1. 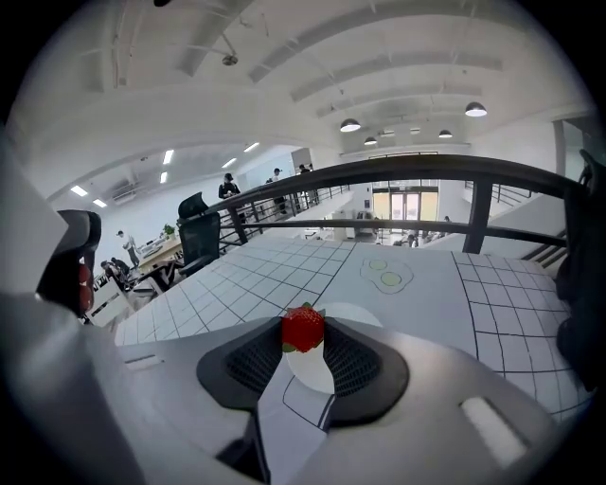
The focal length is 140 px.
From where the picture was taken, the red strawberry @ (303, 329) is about 92 millimetres away.
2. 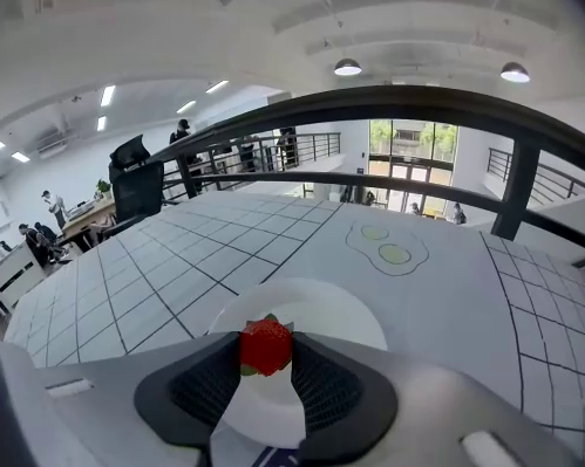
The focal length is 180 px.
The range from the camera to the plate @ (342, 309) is 157 millimetres.
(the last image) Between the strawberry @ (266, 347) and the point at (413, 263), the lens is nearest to the strawberry @ (266, 347).
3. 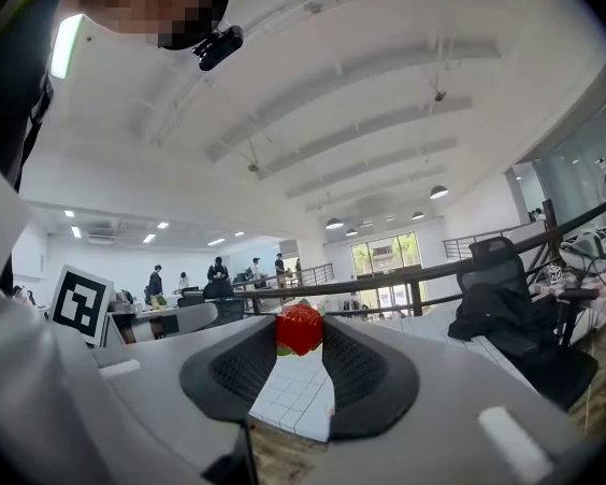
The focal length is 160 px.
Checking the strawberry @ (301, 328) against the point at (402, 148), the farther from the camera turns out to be the point at (402, 148).
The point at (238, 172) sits 3523 millimetres from the camera.
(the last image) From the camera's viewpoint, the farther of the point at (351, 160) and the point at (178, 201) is the point at (351, 160).
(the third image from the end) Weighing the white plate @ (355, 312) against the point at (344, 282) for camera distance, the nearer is the white plate @ (355, 312).
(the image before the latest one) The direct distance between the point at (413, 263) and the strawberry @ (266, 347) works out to 219 millimetres.
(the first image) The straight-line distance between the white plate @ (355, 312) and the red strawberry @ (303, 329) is 169 millimetres.
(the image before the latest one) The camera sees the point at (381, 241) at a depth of 267 millimetres.
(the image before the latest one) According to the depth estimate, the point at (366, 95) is 345 millimetres from the camera.
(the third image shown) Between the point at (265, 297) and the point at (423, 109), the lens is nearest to the point at (265, 297).
